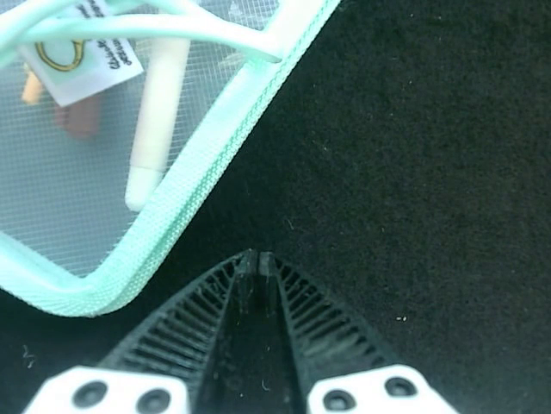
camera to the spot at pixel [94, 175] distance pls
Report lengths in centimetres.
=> ~16.2 centimetres
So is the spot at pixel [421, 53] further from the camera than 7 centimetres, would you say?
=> yep
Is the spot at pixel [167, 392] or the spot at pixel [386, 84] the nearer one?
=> the spot at pixel [167, 392]
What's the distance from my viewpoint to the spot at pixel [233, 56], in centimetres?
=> ~16.2 centimetres
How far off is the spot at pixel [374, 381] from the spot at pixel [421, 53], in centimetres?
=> ~13.2 centimetres
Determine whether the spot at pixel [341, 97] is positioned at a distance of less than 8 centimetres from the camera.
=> nope
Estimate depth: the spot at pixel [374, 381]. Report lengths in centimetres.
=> ~7.7 centimetres
